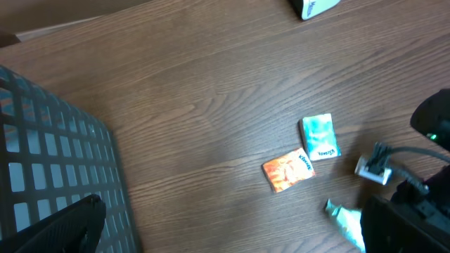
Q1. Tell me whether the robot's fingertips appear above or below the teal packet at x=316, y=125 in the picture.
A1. below

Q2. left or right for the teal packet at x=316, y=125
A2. right

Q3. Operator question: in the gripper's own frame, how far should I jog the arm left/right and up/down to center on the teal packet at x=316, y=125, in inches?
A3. right: 6.0in, down: 3.7in

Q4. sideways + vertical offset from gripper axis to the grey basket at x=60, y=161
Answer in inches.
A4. left: 7.3in, down: 2.9in

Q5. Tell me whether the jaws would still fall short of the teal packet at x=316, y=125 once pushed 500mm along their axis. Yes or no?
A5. no

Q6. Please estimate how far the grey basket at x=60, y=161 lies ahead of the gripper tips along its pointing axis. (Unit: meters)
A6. approx. 0.139m

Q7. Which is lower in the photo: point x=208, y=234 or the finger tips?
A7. point x=208, y=234

